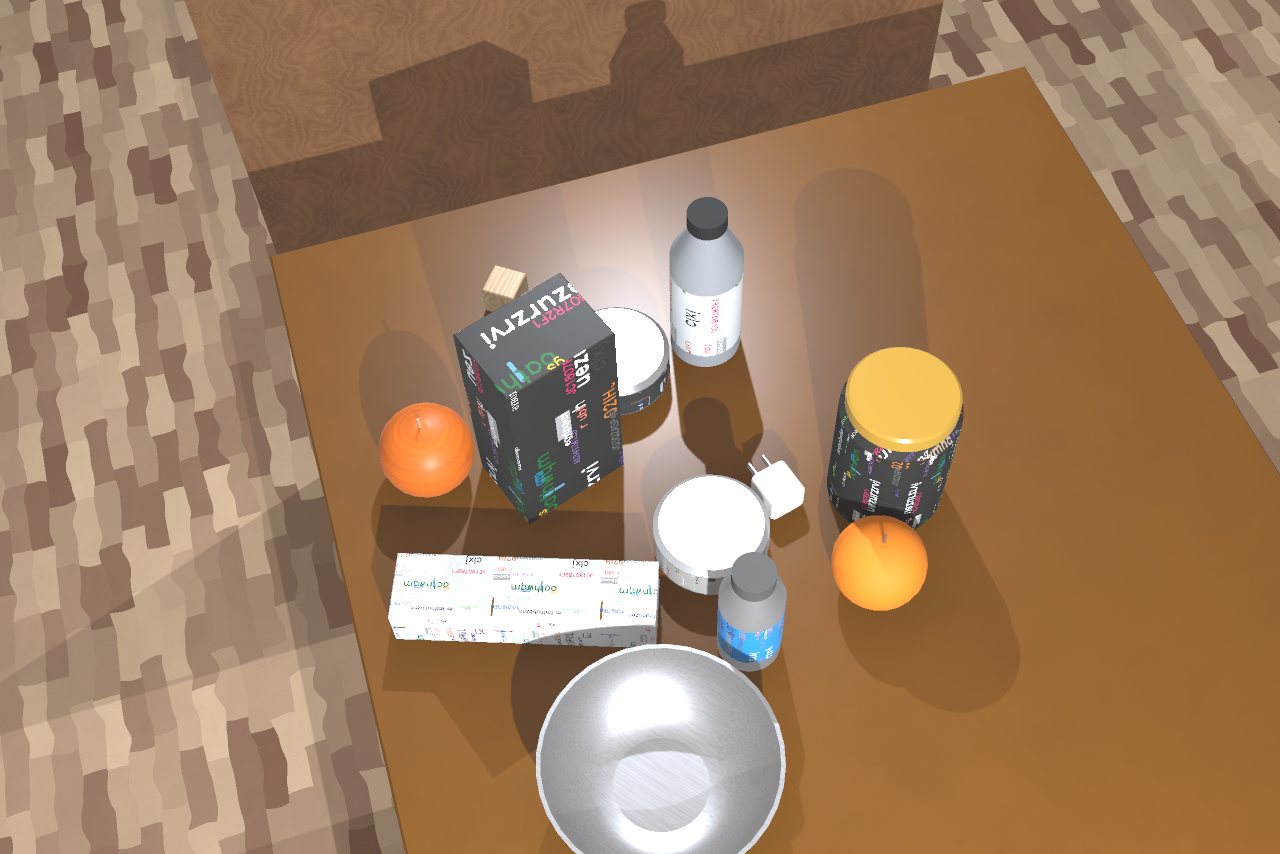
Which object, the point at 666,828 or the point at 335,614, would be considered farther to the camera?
the point at 335,614

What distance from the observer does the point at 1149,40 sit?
227.3cm

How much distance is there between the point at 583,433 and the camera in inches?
42.72

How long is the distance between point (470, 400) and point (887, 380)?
29.3 cm

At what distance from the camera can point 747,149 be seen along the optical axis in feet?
4.357

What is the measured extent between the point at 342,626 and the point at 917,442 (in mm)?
976

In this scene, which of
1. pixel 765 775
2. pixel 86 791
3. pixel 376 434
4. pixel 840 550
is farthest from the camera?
pixel 86 791

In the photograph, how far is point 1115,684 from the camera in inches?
41.52

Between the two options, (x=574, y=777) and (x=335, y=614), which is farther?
(x=335, y=614)

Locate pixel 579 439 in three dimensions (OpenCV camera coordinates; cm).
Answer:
(-4.4, 0.9, 108.8)

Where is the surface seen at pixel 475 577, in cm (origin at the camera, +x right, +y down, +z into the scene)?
(-11.6, 10.6, 107.0)

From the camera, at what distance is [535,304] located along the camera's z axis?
1.028 meters

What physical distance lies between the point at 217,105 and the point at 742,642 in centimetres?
154.3

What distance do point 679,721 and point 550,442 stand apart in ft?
0.700

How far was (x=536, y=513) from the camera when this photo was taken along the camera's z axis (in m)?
1.128

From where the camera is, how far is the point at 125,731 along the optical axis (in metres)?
1.732

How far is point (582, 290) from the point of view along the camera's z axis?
125.0cm

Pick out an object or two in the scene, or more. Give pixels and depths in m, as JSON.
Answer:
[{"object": "plug", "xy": [777, 488], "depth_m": 1.114}, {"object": "bottle", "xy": [751, 613], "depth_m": 0.997}]
